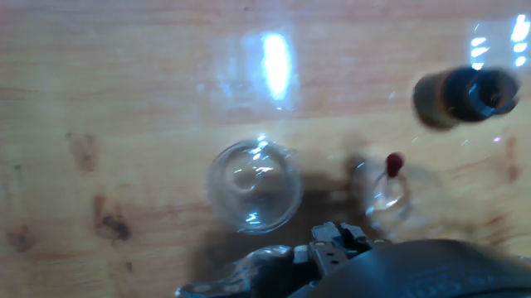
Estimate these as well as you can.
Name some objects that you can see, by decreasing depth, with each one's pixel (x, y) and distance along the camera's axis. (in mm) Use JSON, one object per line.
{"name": "clear bottle with red cap", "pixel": [402, 202], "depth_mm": 420}
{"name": "clear glass cup", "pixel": [255, 186], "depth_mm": 412}
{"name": "dark glass bottle", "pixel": [447, 99], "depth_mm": 338}

